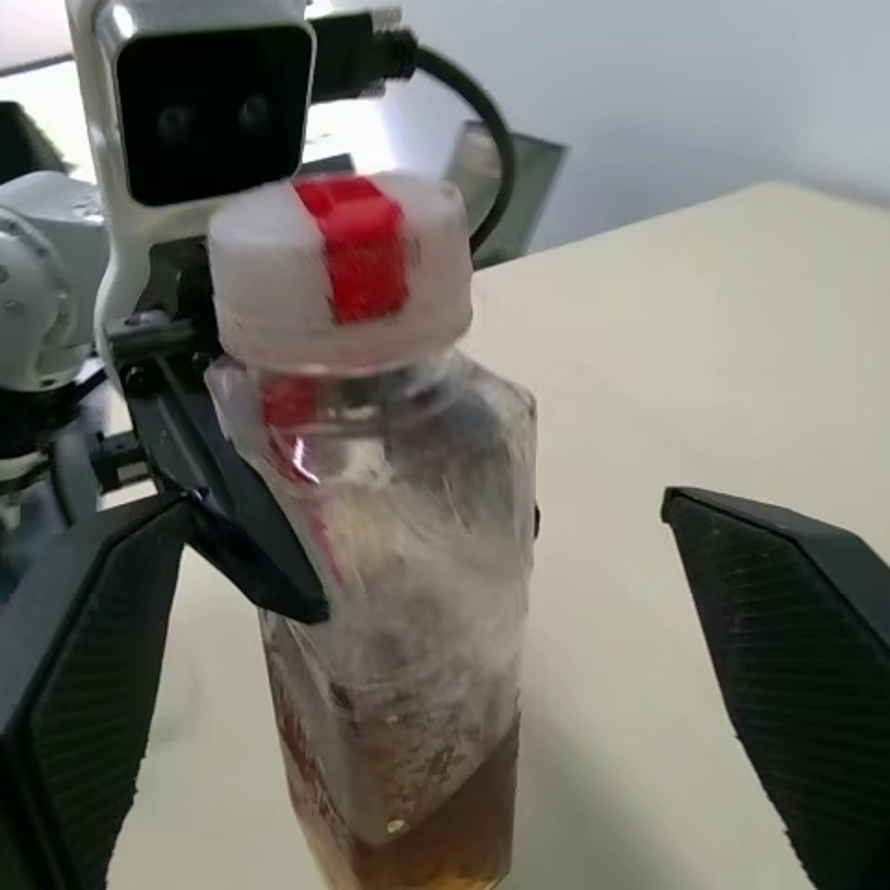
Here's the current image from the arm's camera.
Do you know how wide the cap is?
3.6 centimeters.

Which object has the greater depth, the drink or the cap?
The drink.

